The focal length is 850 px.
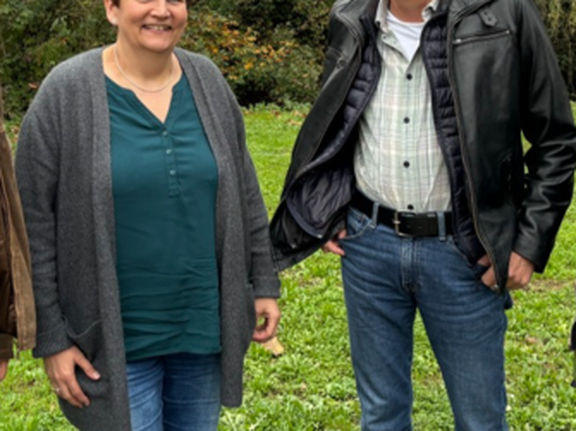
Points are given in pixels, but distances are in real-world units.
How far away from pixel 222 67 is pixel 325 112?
38.6ft

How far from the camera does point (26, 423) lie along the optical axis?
13.7ft

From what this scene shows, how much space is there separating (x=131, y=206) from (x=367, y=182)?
86 cm

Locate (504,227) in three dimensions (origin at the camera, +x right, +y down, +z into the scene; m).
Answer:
(0.71, 0.04, 2.80)

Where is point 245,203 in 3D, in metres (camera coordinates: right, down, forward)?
(-0.14, -0.04, 2.82)

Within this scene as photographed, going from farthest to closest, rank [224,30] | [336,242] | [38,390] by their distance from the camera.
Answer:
1. [224,30]
2. [38,390]
3. [336,242]

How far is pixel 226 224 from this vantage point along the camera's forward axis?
2709mm

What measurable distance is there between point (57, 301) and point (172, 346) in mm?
381

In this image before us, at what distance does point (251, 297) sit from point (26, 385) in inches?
92.4

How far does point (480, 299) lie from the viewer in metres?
2.87

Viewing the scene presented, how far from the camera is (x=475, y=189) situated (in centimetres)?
274

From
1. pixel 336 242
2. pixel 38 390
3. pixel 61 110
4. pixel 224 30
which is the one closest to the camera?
pixel 61 110

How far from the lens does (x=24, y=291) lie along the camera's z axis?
2464 millimetres

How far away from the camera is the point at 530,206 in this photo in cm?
284

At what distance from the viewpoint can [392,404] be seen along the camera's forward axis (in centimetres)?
307

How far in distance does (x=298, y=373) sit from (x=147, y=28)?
8.97ft

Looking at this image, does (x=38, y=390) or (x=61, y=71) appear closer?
(x=61, y=71)

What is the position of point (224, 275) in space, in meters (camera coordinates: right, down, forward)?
(-0.20, 0.19, 2.73)

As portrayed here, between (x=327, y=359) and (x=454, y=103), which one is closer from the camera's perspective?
(x=454, y=103)

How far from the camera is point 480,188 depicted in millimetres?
2745

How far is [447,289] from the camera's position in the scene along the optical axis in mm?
2859

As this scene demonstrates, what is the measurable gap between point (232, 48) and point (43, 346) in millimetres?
12438

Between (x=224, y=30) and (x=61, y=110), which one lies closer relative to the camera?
(x=61, y=110)
